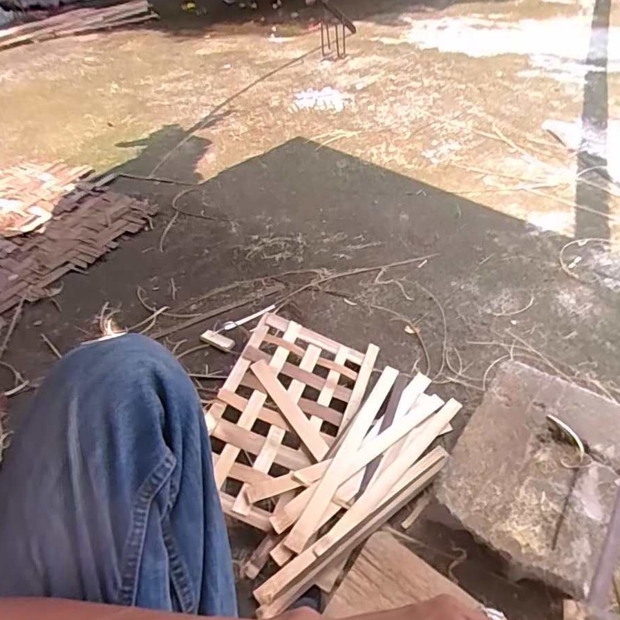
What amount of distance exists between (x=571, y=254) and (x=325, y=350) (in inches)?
24.57

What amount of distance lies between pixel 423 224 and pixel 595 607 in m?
0.85

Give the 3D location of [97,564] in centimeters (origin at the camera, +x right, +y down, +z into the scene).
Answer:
(-14.7, 17.7, 33.4)

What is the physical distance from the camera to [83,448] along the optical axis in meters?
0.34

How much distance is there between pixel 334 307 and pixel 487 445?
1.510 feet

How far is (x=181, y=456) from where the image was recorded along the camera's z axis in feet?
1.24

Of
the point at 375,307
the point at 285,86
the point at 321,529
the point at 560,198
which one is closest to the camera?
the point at 321,529

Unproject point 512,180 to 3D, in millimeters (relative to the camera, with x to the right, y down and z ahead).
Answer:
(571, -364, 1275)

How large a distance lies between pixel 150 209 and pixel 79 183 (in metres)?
0.30

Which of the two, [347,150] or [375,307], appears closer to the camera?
[375,307]

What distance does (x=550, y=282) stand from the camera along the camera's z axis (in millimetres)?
983

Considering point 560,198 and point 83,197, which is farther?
point 83,197

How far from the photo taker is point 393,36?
7.687ft

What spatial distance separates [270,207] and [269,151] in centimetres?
34.1

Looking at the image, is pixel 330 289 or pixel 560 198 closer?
pixel 330 289

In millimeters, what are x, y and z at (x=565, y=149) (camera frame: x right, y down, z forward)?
(776, -487, 1367)

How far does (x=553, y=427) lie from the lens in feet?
2.11

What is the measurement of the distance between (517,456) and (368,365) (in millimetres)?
314

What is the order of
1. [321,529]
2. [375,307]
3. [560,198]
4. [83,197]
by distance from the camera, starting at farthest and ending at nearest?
[83,197] → [560,198] → [375,307] → [321,529]

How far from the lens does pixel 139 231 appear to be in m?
1.28

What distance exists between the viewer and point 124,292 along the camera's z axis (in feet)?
3.64

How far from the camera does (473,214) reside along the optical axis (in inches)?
46.53

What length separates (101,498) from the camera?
1.103ft
